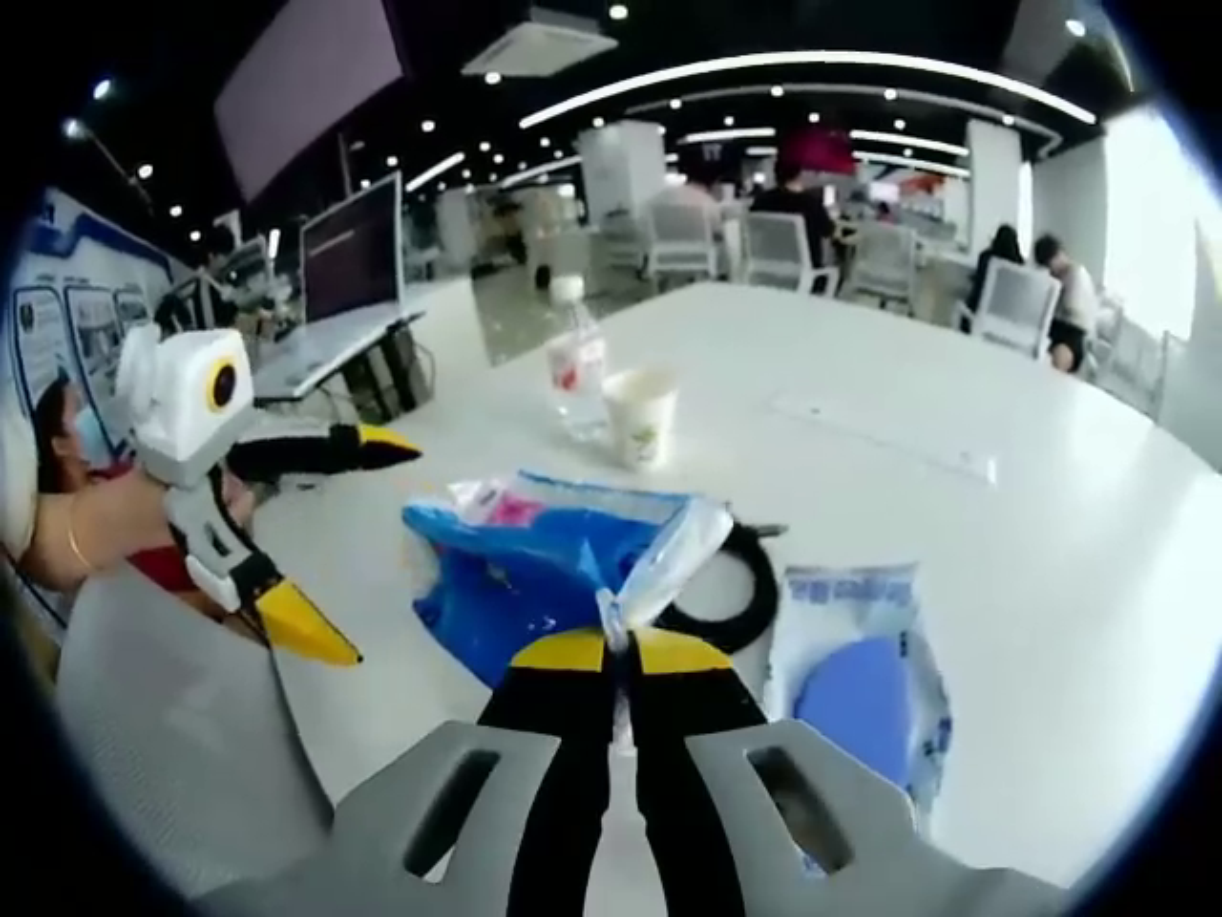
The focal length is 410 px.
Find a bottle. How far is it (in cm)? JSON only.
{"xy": [579, 352], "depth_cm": 38.9}
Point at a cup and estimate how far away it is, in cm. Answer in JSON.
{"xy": [634, 428], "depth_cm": 36.2}
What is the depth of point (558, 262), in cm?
431.6
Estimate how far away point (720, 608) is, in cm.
25.5
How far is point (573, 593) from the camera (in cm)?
12.3
